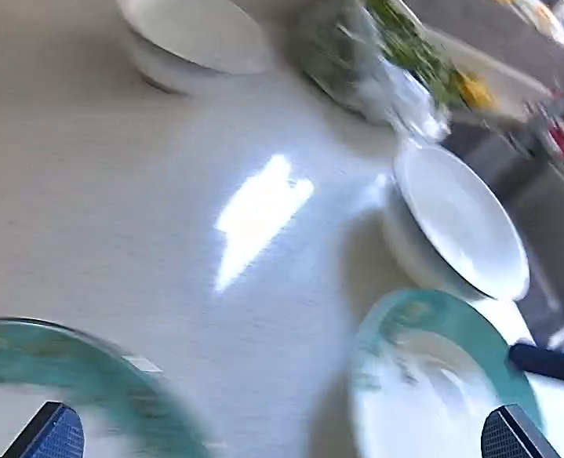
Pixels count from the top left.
Please tell me the depth of the spot at pixel (525,100) as seen from the camera.
1.089 metres
Find the depth of the spot at pixel (332,56).
0.523 metres
Quick check: how far is the spot at pixel (263,424) from the spot at pixel (140,429)?
0.074 metres
How far back from the lens is the spot at pixel (307,185)?
0.405 metres
Report the point-to-point distance between the spot at pixel (85,199) and the spot at pixel (332,56).
0.343 metres
